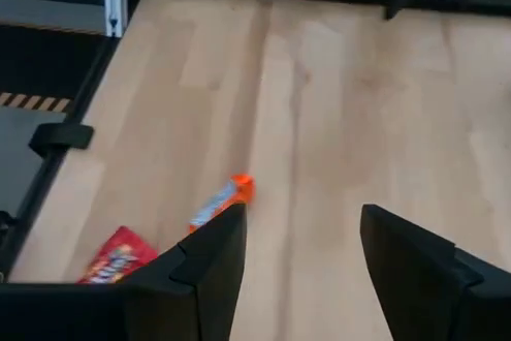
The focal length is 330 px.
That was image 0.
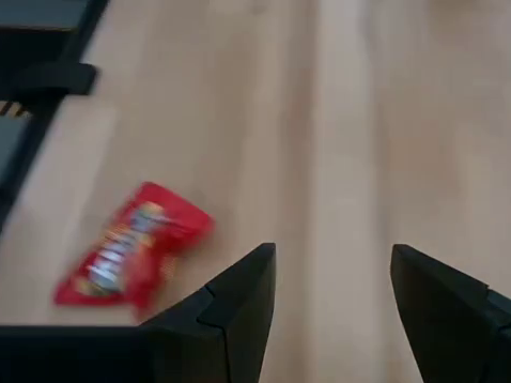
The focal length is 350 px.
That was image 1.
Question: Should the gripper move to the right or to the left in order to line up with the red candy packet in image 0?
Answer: left

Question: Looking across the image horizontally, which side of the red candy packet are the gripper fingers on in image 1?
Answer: right

